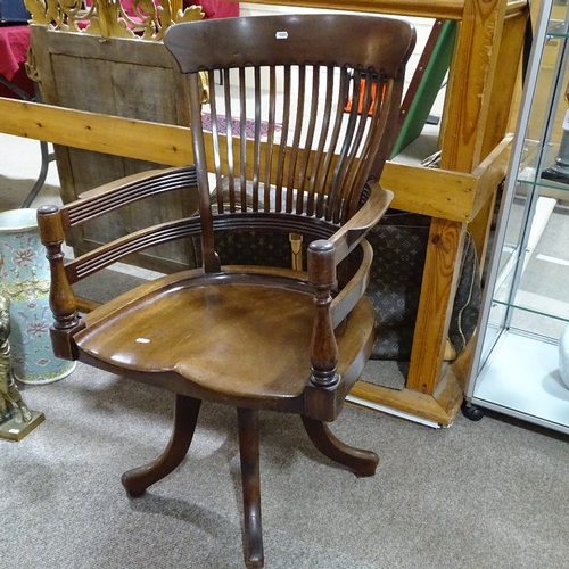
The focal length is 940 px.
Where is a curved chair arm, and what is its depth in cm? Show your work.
Location: (361, 221)
Endpoints: (335, 261), (386, 190)
Size in the image = sqrt((386 - 335)^2 + (261 - 190)^2) = 87 px
Real size ≈ 16.9 cm
Distance from the camera = focal length * real size / size in the image = 940 * 16.9 / 87 = 182.6 cm
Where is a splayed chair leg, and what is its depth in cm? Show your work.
Location: (171, 452)
Endpoints: (133, 496), (200, 401)
Size in the image = sqrt((200 - 133)^2 + (496 - 401)^2) = 116 px
Real size ≈ 28.1 cm
Distance from the camera = focal length * real size / size in the image = 940 * 28.1 / 116 = 227.7 cm
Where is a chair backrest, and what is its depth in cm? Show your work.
Location: (289, 116)
Endpoints: (203, 253), (373, 16)
Size in the image = sqrt((373 - 203)^2 + (253 - 16)^2) = 292 px
Real size ≈ 66.1 cm
Distance from the camera = focal length * real size / size in the image = 940 * 66.1 / 292 = 212.8 cm
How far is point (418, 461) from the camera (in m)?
2.40
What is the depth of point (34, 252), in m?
2.55
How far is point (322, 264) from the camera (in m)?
1.65
